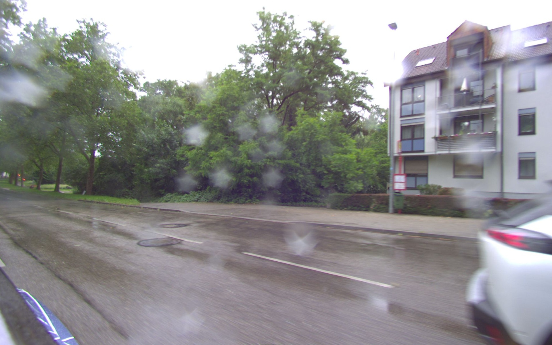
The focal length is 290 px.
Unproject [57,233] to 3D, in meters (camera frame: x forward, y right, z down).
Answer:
(8.48, -6.32, 1.77)

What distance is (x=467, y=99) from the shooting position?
65.8ft

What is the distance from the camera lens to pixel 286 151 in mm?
19253

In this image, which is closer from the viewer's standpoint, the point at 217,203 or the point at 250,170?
the point at 250,170

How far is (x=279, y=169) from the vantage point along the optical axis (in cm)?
2094

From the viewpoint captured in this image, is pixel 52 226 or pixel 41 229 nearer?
pixel 41 229

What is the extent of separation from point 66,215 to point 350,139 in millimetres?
14895

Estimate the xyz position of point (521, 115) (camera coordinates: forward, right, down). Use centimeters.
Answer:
(1799, 1569, -341)

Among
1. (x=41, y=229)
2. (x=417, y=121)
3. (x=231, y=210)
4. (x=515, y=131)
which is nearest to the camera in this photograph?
(x=41, y=229)

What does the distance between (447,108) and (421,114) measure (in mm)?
1763

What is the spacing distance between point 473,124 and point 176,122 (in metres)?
26.5

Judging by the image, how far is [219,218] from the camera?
12.9m

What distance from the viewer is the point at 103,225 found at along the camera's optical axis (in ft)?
33.2

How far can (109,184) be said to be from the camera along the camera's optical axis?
138ft

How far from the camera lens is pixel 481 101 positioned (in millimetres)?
19222

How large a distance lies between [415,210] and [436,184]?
9723mm

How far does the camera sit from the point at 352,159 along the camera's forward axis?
14815 mm

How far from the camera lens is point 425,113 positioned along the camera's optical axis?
818 inches

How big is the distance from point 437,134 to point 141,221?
19.6 meters

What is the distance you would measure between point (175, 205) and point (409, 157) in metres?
17.7

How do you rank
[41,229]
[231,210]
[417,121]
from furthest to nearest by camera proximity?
[417,121] → [231,210] → [41,229]

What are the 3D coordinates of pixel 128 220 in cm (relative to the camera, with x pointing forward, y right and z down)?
(1198, -600, 198)

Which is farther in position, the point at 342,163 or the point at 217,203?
the point at 217,203
